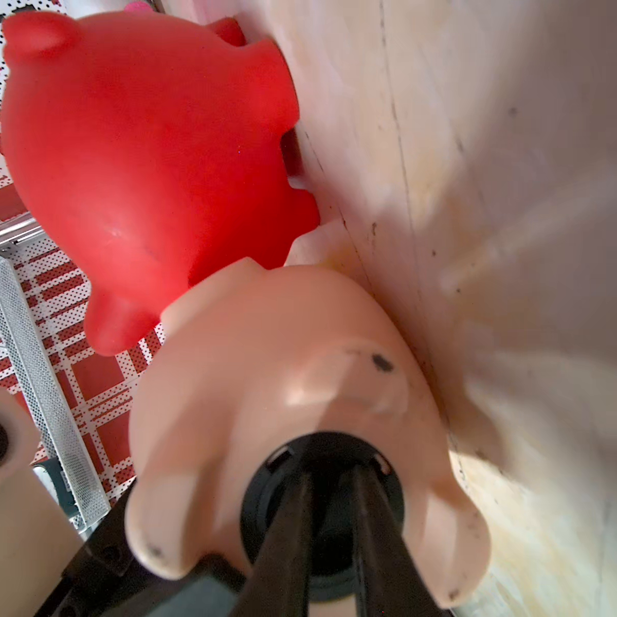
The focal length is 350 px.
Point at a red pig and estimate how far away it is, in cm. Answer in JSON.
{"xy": [149, 112], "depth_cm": 10.8}
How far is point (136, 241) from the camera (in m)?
0.12
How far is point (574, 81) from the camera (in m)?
0.04
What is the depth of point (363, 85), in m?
0.09
